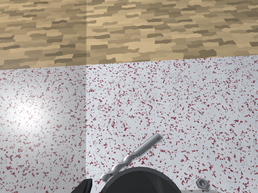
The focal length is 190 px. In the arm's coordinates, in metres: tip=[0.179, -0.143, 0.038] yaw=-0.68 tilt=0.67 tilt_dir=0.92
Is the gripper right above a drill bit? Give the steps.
Drill bit: at (129, 156)
Going straight down, the gripper lands at: (125, 188)
Offset right in the image ≈ 0.004 m
Offset up in the image ≈ 0.037 m
Image right, in the arm's axes = (cos(yaw), sin(yaw)) = (cos(-0.68), sin(-0.68)) = (0.778, -0.629)
Image up, in the arm's axes = (-sin(yaw), cos(yaw)) = (0.629, 0.778)
Move = offset right · image right + offset up · image up = 0.004 · (0.778, -0.629) + 0.037 · (0.629, 0.778) = (0.026, 0.026) m
New position = tip + move = (0.179, -0.143) + (0.026, 0.026) = (0.205, -0.117) m
Length of the move = √(0.026² + 0.026²) = 0.037 m
Lined up (within 0.02 m)? 0.037 ≥ 0.02, so no
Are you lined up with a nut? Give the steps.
Nut: at (204, 183)
Going straight down, the gripper lands at: (125, 188)
Offset right in the image ≈ 0.085 m
Offset up in the image ≈ 0.007 m
Image right, in the arm's axes = (cos(yaw), sin(yaw)) = (cos(-0.68), sin(-0.68)) = (0.778, -0.629)
Image up, in the arm's axes = (-sin(yaw), cos(yaw)) = (0.629, 0.778)
Move = offset right · image right + offset up · image up = 0.085 · (0.778, -0.629) + 0.007 · (0.629, 0.778) = (0.071, -0.048) m
New position = tip + move = (0.179, -0.143) + (0.071, -0.048) = (0.250, -0.191) m
Length of the move = √(0.071² + (-0.048)²) = 0.086 m
Lined up (within 0.02 m)? 0.086 ≥ 0.02, so no
